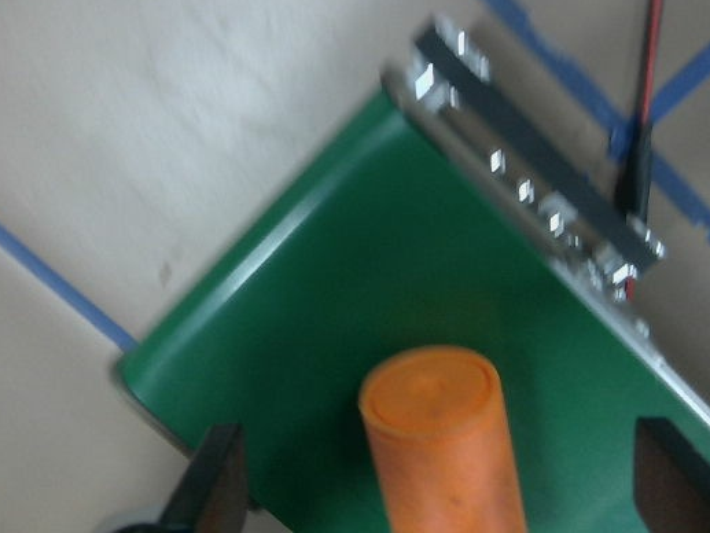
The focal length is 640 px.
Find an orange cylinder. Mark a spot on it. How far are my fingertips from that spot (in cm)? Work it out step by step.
Where the fingertips would meet: at (433, 434), depth ~ 16.0 cm
Orange cylinder: at (430, 403), depth ~ 20.7 cm
Forward = object depth - fingertip depth = 20.7 - 16.0 = 4.7 cm
Right of the fingertips ~ 0.3 cm
Down from the fingertips ~ 0.7 cm
Total distance = sqrt(forward**2 + right**2 + down**2) = sqrt(4.7**2 + 0.3**2 + 0.7**2) = 4.8 cm
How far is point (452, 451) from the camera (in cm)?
19.8
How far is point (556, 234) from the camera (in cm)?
21.4
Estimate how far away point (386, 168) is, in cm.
20.5
